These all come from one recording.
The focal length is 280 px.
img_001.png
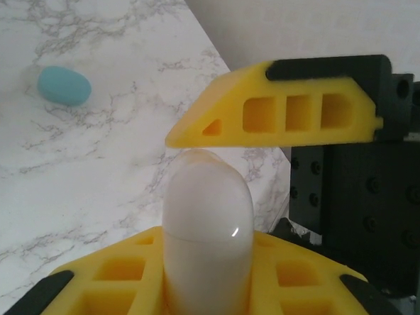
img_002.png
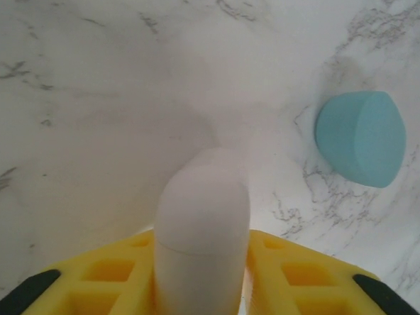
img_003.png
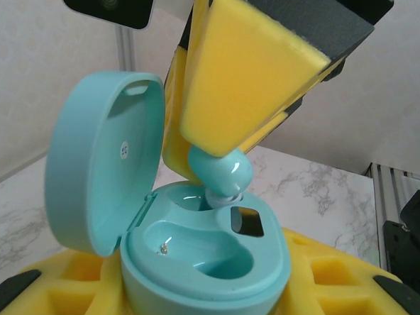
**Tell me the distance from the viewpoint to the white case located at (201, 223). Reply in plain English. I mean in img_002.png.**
The camera is 55 millimetres from the white case located at (201, 223).

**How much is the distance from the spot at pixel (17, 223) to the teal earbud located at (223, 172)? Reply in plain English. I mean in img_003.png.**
524 millimetres or so.

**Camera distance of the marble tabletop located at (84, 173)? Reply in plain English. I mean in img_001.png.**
It's 336 millimetres away.

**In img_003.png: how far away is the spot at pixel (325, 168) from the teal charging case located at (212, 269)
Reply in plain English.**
It comes to 667 millimetres.

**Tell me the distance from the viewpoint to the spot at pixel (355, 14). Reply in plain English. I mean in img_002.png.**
Estimated at 150 millimetres.

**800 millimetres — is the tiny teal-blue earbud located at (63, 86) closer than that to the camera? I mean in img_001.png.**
yes

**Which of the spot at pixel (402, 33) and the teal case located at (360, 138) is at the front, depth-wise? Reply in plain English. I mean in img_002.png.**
the teal case located at (360, 138)

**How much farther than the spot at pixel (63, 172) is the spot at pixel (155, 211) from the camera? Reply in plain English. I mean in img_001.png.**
That's about 66 millimetres.

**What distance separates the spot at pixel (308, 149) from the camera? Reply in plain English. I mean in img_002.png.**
I'd estimate 146 millimetres.

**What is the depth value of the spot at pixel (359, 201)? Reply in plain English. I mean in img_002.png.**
I'd say 188 millimetres.

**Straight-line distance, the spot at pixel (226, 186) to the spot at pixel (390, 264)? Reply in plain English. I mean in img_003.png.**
Straight line: 499 millimetres.

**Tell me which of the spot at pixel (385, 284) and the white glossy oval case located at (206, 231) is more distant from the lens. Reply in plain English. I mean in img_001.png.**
That's the spot at pixel (385, 284).

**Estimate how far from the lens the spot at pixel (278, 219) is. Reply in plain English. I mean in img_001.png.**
The spot at pixel (278, 219) sits about 569 millimetres away.

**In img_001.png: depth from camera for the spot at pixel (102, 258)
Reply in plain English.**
63 millimetres, roughly.

